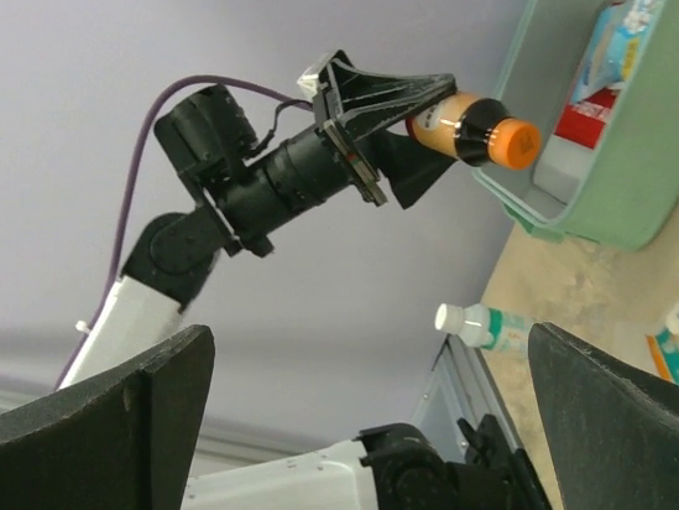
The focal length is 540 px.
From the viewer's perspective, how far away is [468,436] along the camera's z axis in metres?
0.60

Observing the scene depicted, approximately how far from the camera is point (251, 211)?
16.92 inches

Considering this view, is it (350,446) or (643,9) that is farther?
(350,446)

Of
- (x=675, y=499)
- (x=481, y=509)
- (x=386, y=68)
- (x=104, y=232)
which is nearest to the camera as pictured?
(x=675, y=499)

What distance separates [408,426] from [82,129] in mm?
501

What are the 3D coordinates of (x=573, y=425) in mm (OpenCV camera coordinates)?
(51, 37, 112)

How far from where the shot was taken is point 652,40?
34.3 centimetres

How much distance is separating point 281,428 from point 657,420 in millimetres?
807

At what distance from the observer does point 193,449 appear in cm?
13.3

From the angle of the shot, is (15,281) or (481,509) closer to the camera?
(481,509)

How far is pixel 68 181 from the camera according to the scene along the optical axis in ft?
2.21

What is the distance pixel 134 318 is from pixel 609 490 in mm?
386

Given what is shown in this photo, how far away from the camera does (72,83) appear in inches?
24.85

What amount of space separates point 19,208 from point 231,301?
11.06 inches

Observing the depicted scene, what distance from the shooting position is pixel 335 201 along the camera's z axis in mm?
689

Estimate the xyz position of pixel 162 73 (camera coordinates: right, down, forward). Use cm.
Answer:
(-19.9, -20.4, 62.8)

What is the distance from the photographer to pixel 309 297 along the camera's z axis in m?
0.74

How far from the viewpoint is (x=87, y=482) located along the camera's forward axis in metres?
0.09

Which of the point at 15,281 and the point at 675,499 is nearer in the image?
the point at 675,499

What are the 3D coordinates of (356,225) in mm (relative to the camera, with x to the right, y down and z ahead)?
(24, -37, 704)

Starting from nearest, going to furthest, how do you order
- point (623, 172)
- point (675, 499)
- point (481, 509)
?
point (675, 499)
point (623, 172)
point (481, 509)

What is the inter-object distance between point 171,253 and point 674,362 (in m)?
0.37

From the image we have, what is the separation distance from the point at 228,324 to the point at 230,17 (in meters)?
0.39
